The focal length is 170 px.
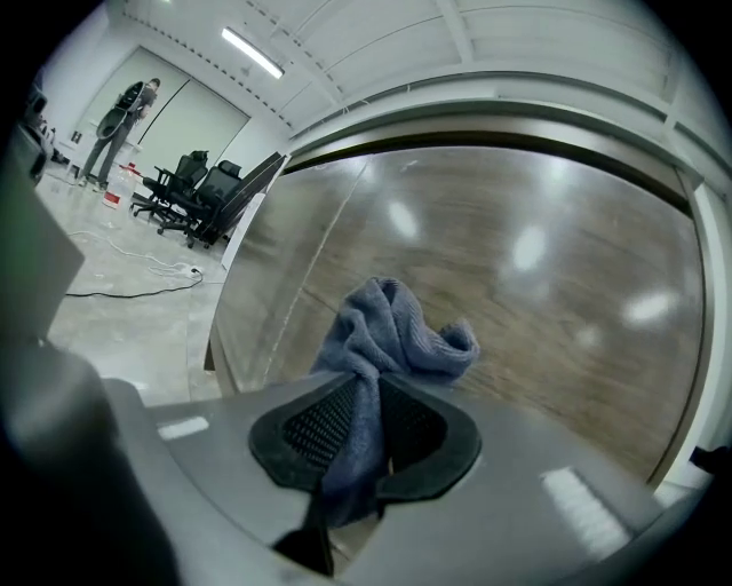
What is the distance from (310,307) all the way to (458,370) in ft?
0.472

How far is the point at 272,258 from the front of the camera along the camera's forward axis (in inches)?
10.13

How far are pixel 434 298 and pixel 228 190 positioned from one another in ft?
8.678

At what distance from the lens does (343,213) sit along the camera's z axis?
18.5 centimetres

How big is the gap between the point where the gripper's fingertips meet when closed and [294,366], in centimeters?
9.6

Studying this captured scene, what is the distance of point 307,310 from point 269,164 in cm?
288.2

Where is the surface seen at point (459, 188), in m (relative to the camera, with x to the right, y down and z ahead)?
(0.070, -0.081, 0.117)

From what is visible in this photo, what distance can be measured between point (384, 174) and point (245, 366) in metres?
0.344

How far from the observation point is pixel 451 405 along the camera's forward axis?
0.063 metres

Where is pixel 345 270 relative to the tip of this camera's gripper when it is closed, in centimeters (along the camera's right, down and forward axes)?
(-1.8, -7.1, 5.1)

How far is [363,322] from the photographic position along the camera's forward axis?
11.1cm

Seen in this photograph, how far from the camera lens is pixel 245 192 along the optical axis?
1825 millimetres

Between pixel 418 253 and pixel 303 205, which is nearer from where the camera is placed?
pixel 418 253

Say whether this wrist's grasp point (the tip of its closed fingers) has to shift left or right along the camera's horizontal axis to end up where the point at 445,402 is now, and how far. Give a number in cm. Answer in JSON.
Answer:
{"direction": "right", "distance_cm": 4.0}

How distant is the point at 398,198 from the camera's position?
0.486ft

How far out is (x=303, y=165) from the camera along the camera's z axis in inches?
13.30

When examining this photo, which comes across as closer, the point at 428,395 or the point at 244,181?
the point at 428,395

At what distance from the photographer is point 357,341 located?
0.348ft

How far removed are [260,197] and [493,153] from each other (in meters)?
1.838

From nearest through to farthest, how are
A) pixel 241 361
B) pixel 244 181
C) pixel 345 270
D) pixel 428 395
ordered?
1. pixel 428 395
2. pixel 345 270
3. pixel 241 361
4. pixel 244 181

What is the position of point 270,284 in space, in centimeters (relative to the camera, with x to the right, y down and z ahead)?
(-15.5, -0.8, 23.7)

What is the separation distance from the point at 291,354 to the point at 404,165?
0.778ft

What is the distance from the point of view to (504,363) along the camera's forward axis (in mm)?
74

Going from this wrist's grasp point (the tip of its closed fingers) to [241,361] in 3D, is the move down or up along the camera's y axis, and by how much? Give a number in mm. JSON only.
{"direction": "down", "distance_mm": 71}

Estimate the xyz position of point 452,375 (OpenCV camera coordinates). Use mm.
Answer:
(50, 55, 96)

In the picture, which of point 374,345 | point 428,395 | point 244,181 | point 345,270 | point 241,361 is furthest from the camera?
point 244,181

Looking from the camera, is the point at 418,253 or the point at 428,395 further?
the point at 418,253
